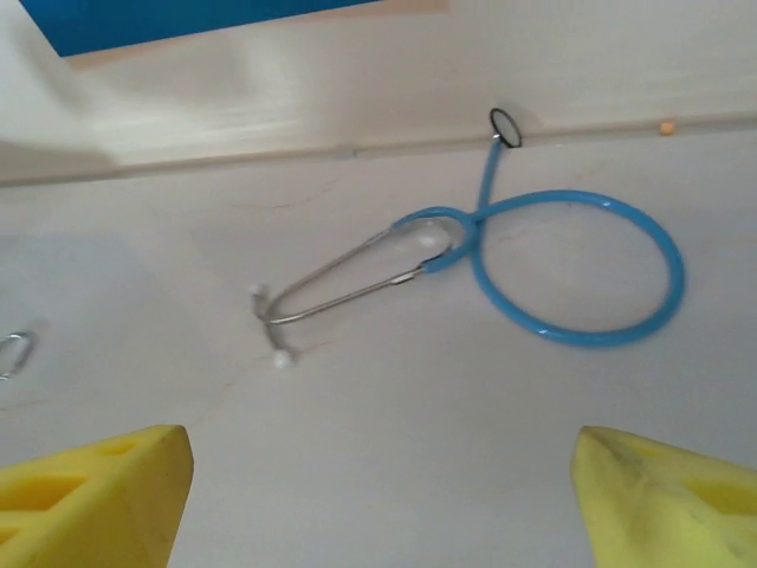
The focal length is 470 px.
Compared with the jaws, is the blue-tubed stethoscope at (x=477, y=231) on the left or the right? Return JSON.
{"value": "right"}
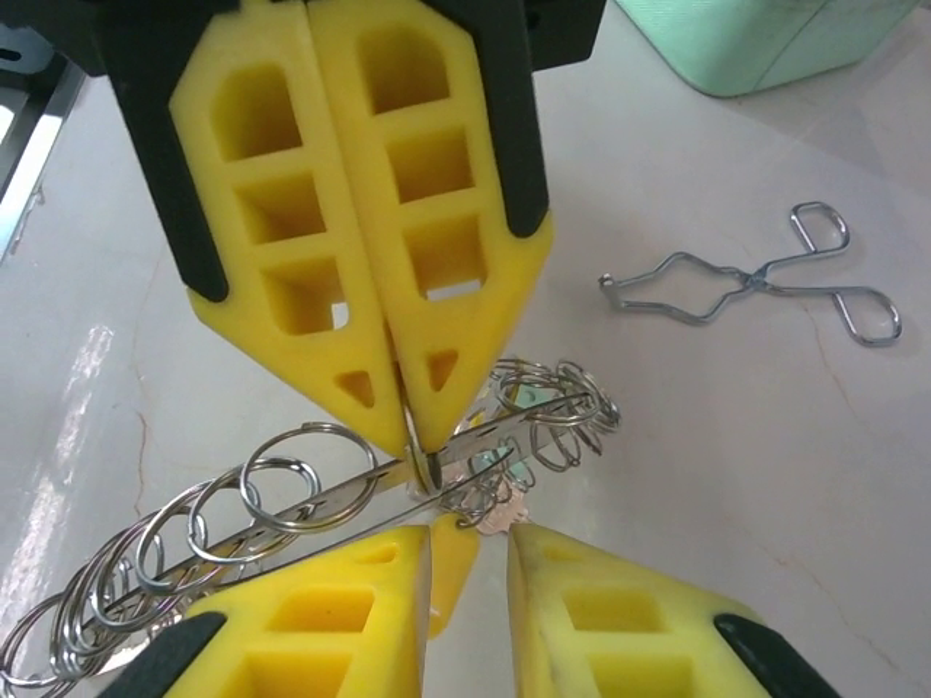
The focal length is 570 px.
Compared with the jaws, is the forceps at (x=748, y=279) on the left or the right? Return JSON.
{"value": "right"}
